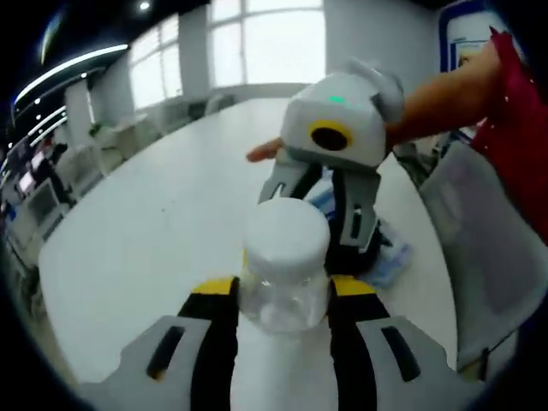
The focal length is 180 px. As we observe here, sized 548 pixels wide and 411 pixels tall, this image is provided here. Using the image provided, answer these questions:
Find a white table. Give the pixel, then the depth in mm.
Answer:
(154, 223), 324 mm

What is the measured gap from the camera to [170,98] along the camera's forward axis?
2.502 metres

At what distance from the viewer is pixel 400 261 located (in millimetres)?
226

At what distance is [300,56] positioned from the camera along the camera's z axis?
5.937 feet

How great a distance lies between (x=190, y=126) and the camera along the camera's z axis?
1001 mm

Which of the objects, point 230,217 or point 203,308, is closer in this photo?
point 203,308

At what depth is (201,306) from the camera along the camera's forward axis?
71mm

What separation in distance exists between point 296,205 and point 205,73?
309.6 cm

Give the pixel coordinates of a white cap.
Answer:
(286, 233)

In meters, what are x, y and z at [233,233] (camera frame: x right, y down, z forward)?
(-0.083, 0.055, 0.308)

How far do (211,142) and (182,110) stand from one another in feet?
6.297

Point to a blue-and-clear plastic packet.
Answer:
(387,257)

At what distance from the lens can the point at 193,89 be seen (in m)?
2.324

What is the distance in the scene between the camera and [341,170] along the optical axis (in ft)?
0.464

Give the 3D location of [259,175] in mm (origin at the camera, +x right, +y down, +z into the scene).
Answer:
(-54, -68, 459)

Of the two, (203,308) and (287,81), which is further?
(287,81)

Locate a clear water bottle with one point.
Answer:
[284,295]

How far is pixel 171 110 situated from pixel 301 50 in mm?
1851

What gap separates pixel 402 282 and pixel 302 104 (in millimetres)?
277

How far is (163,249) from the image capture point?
272 millimetres

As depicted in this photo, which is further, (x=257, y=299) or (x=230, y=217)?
(x=230, y=217)
